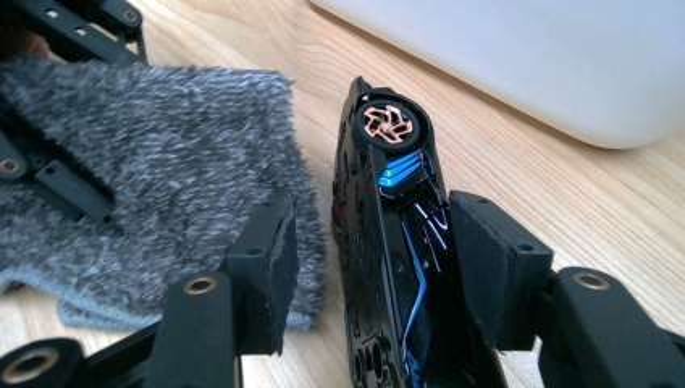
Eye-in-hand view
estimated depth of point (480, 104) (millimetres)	205
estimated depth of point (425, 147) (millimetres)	120
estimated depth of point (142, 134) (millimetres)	142
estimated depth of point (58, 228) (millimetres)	147
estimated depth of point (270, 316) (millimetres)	72
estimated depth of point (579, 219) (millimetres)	170
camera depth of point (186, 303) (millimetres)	62
